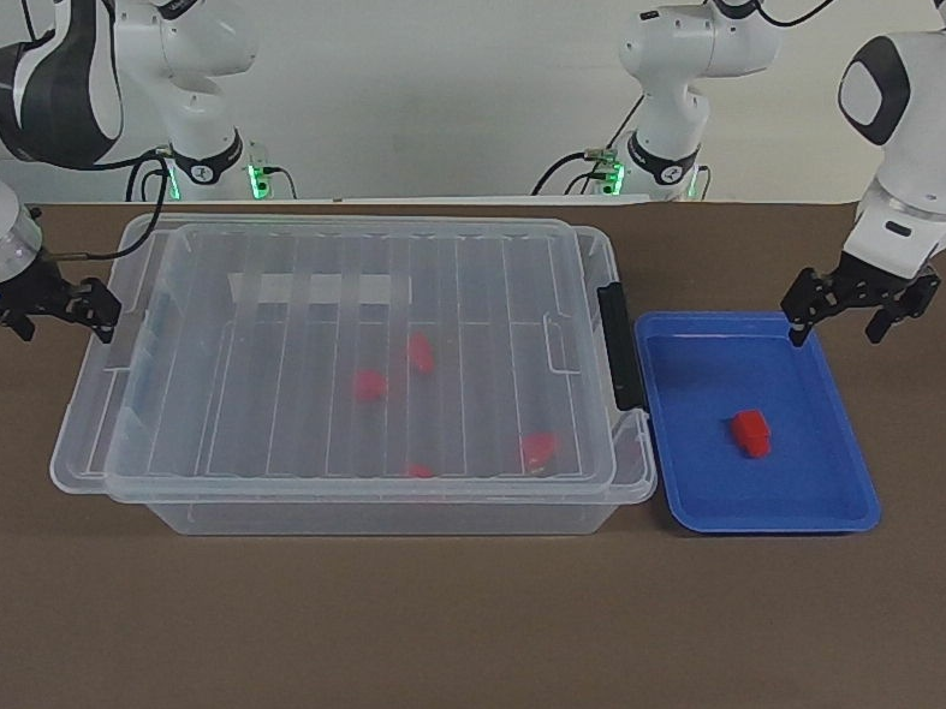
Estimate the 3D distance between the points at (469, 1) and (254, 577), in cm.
129.9
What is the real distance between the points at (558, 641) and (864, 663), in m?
0.344
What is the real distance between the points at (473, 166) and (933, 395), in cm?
125.9
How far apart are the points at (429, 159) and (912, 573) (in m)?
1.445
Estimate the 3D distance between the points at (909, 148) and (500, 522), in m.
0.584
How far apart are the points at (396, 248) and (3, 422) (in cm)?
57.9
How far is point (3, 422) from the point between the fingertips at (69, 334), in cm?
23.9
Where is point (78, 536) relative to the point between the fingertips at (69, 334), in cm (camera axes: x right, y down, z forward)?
-1.3, 24.6, 4.9
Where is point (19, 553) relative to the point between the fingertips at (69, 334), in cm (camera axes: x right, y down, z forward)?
-7.6, 26.2, 3.3
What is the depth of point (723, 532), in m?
0.905
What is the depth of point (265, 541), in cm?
90.2
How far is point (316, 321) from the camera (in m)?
0.880
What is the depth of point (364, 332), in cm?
87.4
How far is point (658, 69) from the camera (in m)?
1.141
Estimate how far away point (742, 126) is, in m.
1.919
